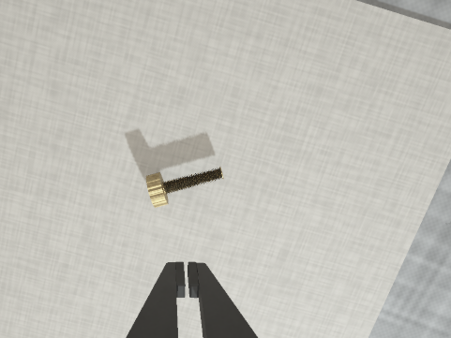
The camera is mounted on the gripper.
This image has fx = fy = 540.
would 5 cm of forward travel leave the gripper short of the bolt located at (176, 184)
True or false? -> True.
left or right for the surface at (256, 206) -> Right.
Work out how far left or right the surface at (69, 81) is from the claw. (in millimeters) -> It comes to 46 mm to the left.
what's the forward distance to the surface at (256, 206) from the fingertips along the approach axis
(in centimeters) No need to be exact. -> Around 9 cm to go.
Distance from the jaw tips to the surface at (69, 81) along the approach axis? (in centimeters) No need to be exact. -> The surface at (69, 81) is 10 cm ahead.
